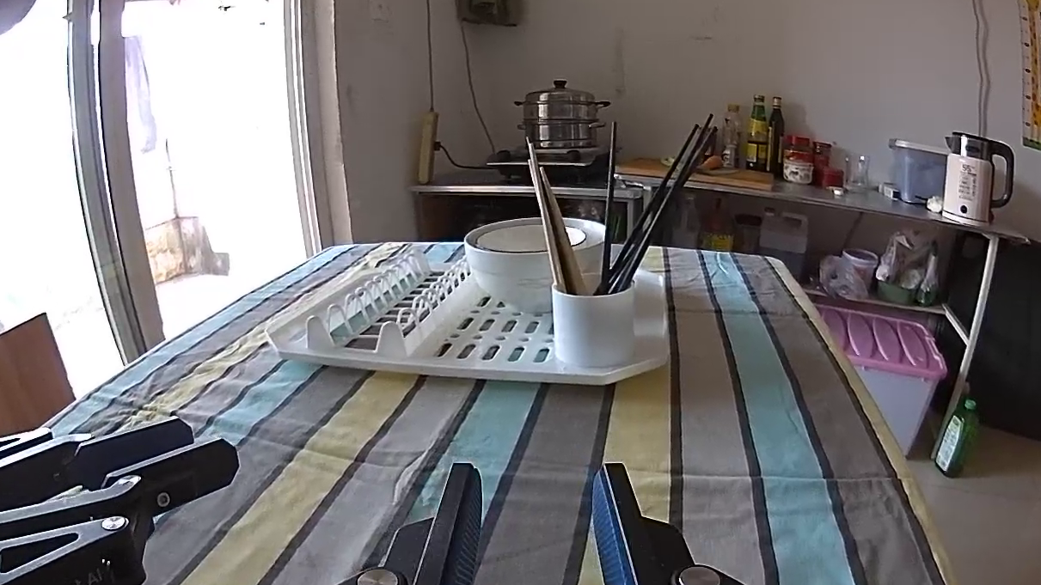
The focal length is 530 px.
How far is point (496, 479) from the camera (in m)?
0.318
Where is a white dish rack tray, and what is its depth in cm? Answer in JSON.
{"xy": [366, 335], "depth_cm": 50.0}
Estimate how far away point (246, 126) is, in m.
2.488
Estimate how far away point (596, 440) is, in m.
0.353
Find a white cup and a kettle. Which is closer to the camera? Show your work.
White cup: pixel (596, 332), depth ~ 40.9 cm
Kettle: pixel (968, 196), depth ~ 96.2 cm
Comparison: 40.9 < 96.2
Answer: white cup
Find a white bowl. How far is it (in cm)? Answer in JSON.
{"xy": [505, 262], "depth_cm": 49.4}
